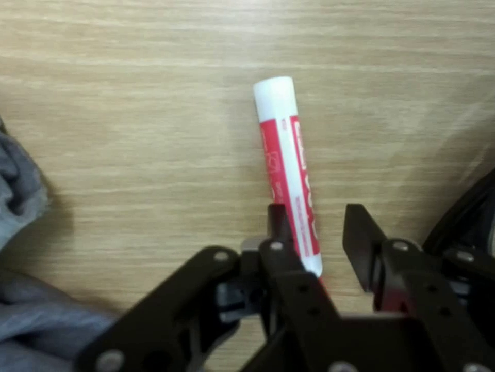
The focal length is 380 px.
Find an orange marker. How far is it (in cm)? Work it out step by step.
Position in the image: (285, 155)
Endpoints: (269, 181), (307, 175)
Span in the image = sqrt((307 - 269)^2 + (181 - 175)^2) = 38 px
Physical span ≈ 1.7 cm
Depth = focal length * physical span / span in the image = 380 * 1.7 / 38 = 17.0 cm
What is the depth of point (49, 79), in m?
0.184
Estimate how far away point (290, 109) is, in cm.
16.9
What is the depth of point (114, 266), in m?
0.189
